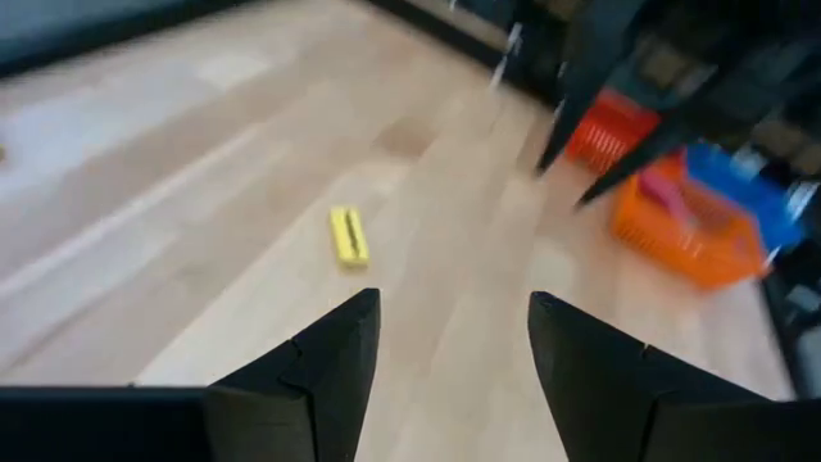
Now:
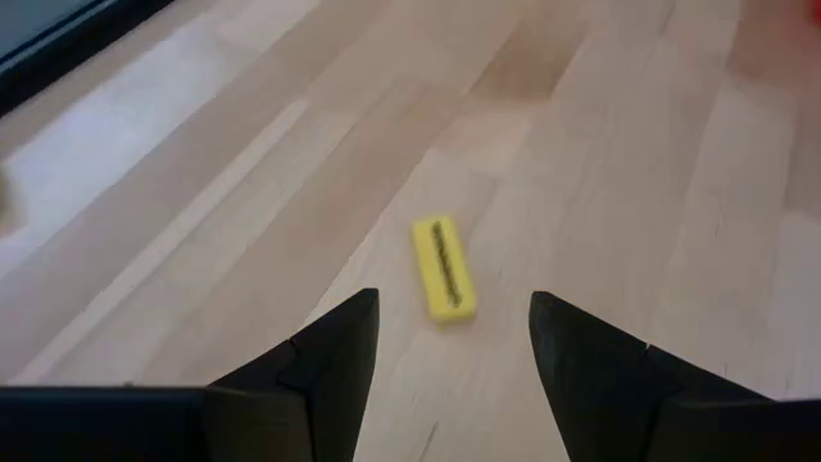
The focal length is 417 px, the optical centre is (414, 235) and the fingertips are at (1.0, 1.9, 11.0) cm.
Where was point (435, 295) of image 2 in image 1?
[343, 246]
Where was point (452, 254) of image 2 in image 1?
[355, 227]
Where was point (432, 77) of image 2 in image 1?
[347, 132]
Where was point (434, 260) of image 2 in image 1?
[344, 228]
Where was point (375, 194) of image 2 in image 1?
[305, 191]
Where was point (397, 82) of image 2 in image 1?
[323, 131]
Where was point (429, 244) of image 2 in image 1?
[342, 220]
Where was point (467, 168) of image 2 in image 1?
[366, 189]
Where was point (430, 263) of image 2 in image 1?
[341, 229]
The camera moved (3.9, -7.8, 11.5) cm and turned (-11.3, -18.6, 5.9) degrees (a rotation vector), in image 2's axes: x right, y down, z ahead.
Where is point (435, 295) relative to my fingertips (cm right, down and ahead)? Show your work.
Same point in image 1: (343, 246)
Lens distortion: small
Without the rotation = (343, 246) rotated by (11.3, 18.6, -5.9) degrees = (477, 163)
Shift in y = 163 - 295 = -132 px
Pixels from centre = 163 - 235 = -72 px
Depth = (focal length * move down - pixels from centre * move ahead) / shift = (417 * (-7.8) - (-72) * 11.5) / (-132) = (-3252.6 - (-828)) / (-132) = -2424.6 / (-132) = 18.4 cm
Right of the camera = (x - centre x) * depth / focal length = (435 - 414) * 18.4 / 417 = 0.9 cm
Down from the camera = (y - centre y) * depth / focal length = (295 - 235) * 18.4 / 417 = 2.6 cm
From the fingertips = (right, down, depth) - fingertips = (0.9, 2.6, 18.4) - (1.0, 1.9, 11.0) = (-0.1, 0.7, 7.4) cm
Between the fingers? no
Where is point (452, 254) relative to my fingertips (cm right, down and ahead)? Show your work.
Same point in image 1: (355, 227)
Lens distortion: small
Without the rotation = (355, 227) rotated by (11.3, 18.6, -5.9) degrees = (487, 142)
Shift in y = 142 - 254 = -112 px
Pixels from centre = 142 - 235 = -93 px
Depth = (focal length * move down - pixels from centre * move ahead) / shift = (417 * (-7.8) - (-93) * 11.5) / (-112) = (-3252.6 - (-1069.5)) / (-112) = -2183.1 / (-112) = 19.5 cm
Right of the camera = (x - centre x) * depth / focal length = (452 - 414) * 19.5 / 417 = 1.8 cm
Down from the camera = (y - centre y) * depth / focal length = (254 - 235) * 19.5 / 417 = 0.9 cm
From the fingertips = (right, down, depth) - fingertips = (1.8, 0.9, 19.5) - (1.0, 1.9, 11.0) = (0.8, -1.0, 8.5) cm
Between the fingers? no
